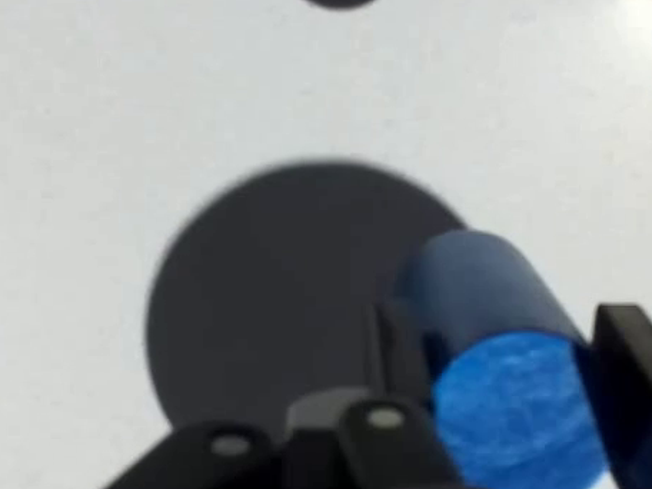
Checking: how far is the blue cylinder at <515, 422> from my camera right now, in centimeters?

Depth: 15.7 cm.

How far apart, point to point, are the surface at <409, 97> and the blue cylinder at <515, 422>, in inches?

Somewhere around 4.1 in.

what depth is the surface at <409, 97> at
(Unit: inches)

I'd estimate 9.5 in.

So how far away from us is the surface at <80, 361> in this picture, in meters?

I'd estimate 0.257 m.

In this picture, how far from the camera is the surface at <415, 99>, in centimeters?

Maybe 24.0 cm.

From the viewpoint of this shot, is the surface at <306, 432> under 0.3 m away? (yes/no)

yes

